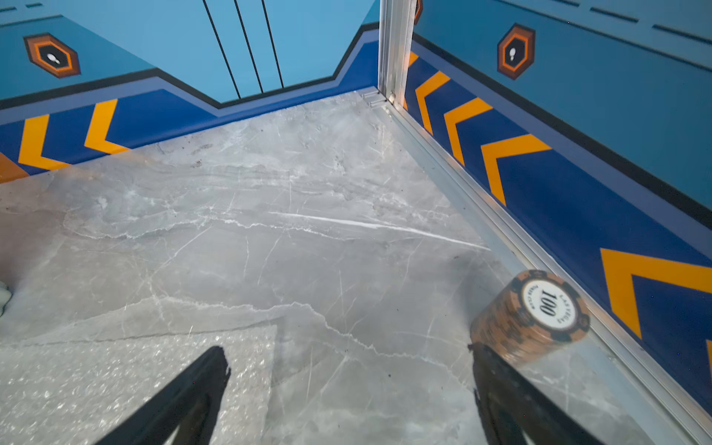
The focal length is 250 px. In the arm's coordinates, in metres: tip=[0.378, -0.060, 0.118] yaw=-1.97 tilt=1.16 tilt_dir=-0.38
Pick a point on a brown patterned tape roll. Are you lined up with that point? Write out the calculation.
Brown patterned tape roll: pixel (535, 319)
Spot straight below the gripper: (358, 397)
Error right in the image ~ 0.101 m
Error up in the image ~ 0.028 m
Image right, in the arm's axes = (cos(yaw), sin(yaw)) = (cos(-1.97), sin(-1.97)) = (-0.389, -0.921)
Image up, in the arm's axes = (-sin(yaw), cos(yaw)) = (0.921, -0.389)
Move = error right * image right + error up * image up = 0.101 * (-0.389, -0.921) + 0.028 * (0.921, -0.389) = (-0.014, -0.104) m
New position = tip + move = (0.378, -0.060) + (-0.014, -0.104) = (0.364, -0.164) m
Length of the move = sqrt((-0.014)**2 + (-0.104)**2) = 0.105 m
Lined up (within 0.02 m)? 0.105 >= 0.02, so no
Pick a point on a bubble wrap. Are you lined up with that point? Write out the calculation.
Bubble wrap: pixel (72, 388)
Spot straight below the gripper: (358, 397)
Error right in the image ~ -0.216 m
Error up in the image ~ 0.005 m
Image right, in the arm's axes = (cos(yaw), sin(yaw)) = (cos(-1.97), sin(-1.97)) = (-0.389, -0.921)
Image up, in the arm's axes = (-sin(yaw), cos(yaw)) = (0.921, -0.389)
Move = error right * image right + error up * image up = -0.216 * (-0.389, -0.921) + 0.005 * (0.921, -0.389) = (0.089, 0.197) m
New position = tip + move = (0.378, -0.060) + (0.089, 0.197) = (0.467, 0.137) m
Length of the move = sqrt(0.089**2 + 0.197**2) = 0.216 m
Lined up (within 0.02 m)? 0.216 >= 0.02, so no
